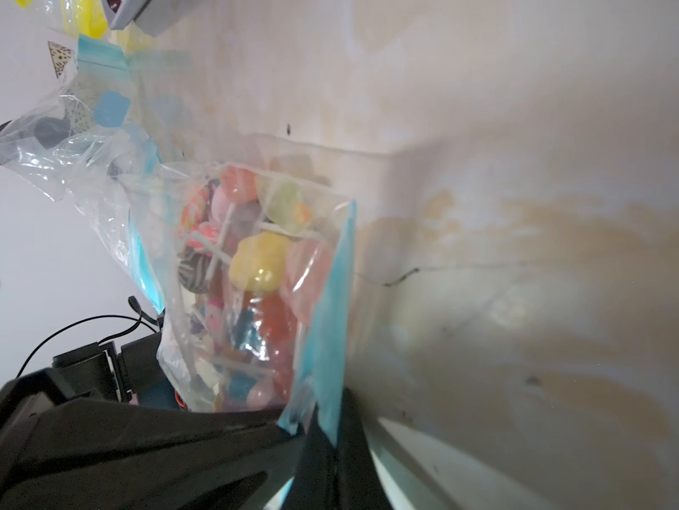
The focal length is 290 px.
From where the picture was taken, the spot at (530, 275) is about 47 millimeters away.
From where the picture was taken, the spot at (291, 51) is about 80 millimeters away.
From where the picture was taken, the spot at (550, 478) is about 53 millimeters away.
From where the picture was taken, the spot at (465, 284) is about 56 millimeters away.
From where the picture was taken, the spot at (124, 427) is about 91 millimeters away.
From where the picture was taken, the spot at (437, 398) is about 69 millimeters away.
